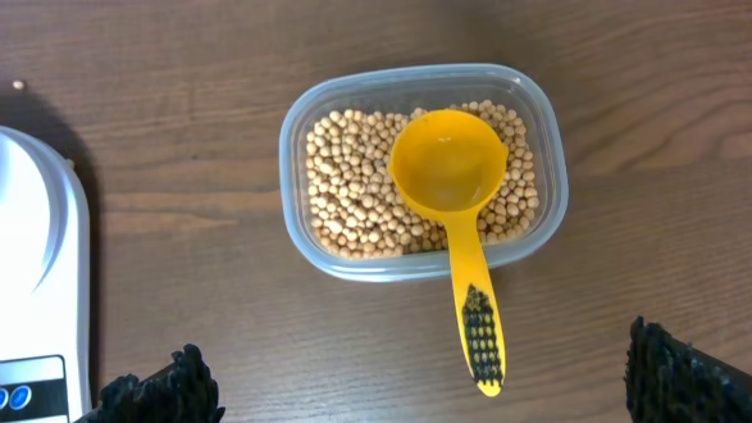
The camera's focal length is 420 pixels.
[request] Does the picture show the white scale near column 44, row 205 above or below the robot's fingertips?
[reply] above
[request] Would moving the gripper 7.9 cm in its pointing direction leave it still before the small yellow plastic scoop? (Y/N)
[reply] Y
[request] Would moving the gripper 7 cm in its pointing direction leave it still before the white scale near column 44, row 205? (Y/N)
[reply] Y
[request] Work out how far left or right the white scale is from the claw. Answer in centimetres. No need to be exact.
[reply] left 23
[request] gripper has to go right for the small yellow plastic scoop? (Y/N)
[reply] Y
